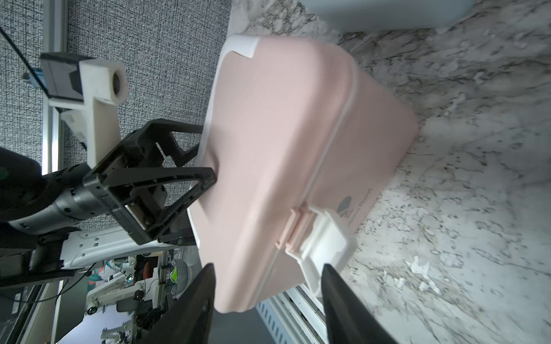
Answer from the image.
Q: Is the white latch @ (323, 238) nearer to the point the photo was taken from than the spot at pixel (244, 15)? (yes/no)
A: Yes
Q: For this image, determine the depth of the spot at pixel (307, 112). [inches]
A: 4.0 in
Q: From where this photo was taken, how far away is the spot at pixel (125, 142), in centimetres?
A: 19.6 cm
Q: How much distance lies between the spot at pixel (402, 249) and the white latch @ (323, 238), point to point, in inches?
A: 4.9 in
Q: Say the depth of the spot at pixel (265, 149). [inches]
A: 4.7 in
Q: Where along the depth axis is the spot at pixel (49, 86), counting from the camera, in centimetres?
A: 14.7 cm
